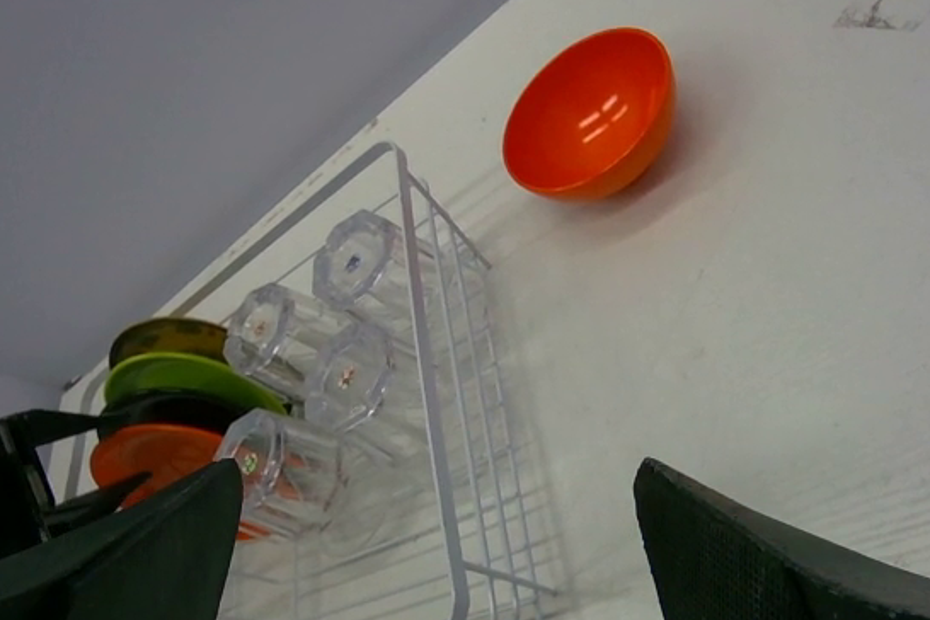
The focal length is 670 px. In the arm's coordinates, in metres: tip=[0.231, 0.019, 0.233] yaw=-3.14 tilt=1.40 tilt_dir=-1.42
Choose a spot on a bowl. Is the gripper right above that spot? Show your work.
Bowl: at (593, 113)
Where the gripper would land: (766, 583)
Error right in the image ≈ -0.036 m
Error up in the image ≈ 0.298 m
Image right, in the arm's axes = (cos(yaw), sin(yaw)) = (cos(-3.14), sin(-3.14)) = (-1.000, -0.002)
Image up, in the arm's axes = (-sin(yaw), cos(yaw)) = (0.002, -1.000)
Move = error right * image right + error up * image up = -0.036 * (-1.000, -0.002) + 0.298 * (0.002, -1.000) = (0.037, -0.298) m
New position = tip + move = (0.231, 0.019) + (0.037, -0.298) = (0.268, -0.279) m
Distance to move = sqrt(0.037^2 + (-0.298)^2) = 0.300 m
Lined up (within 0.02 m)? 0.300 >= 0.02, so no
